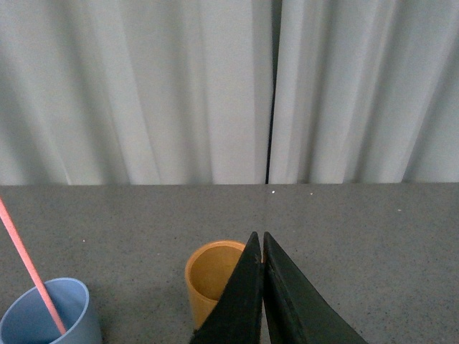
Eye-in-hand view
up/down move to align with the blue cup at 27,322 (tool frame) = Down: 20.9 cm
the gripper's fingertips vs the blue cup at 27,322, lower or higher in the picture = Higher
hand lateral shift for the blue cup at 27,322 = Left: 21.8 cm
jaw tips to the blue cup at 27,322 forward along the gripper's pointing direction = 10.1 cm
